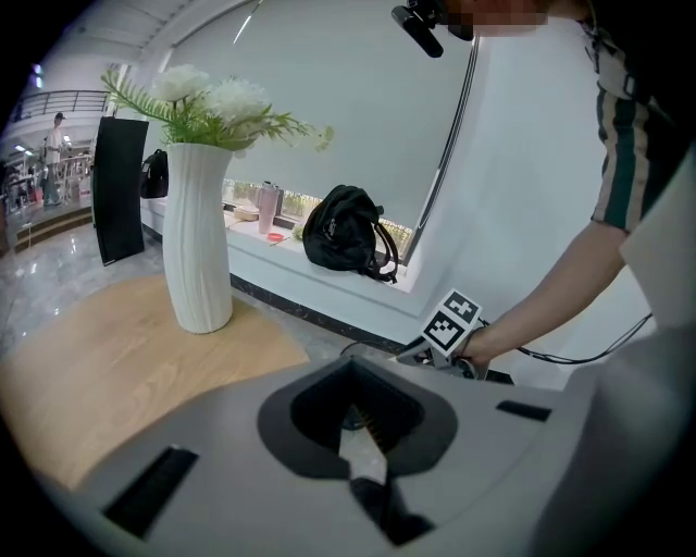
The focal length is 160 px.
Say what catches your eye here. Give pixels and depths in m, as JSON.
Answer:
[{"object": "white ribbed vase", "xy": [198, 240], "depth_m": 0.141}]

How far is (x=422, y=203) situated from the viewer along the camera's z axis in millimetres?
744

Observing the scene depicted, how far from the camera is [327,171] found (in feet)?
2.492

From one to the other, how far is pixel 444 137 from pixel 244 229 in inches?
44.75

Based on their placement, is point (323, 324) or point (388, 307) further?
point (323, 324)

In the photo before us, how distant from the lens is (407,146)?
0.650 metres

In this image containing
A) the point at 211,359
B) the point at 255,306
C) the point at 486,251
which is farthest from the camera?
the point at 255,306

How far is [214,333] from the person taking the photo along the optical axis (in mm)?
193

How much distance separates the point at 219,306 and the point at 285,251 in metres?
0.557

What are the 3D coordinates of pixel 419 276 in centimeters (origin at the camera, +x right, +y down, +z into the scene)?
(28.4, 0.2, 63.3)

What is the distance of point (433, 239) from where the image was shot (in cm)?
61.7

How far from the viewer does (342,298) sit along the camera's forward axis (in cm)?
75.9

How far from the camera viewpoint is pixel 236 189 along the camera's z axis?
1025 millimetres

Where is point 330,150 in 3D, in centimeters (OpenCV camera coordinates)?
(-9.7, -64.4, 71.5)

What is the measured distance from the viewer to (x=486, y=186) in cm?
44.0

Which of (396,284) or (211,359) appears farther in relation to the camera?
(396,284)

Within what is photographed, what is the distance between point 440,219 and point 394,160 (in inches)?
14.93
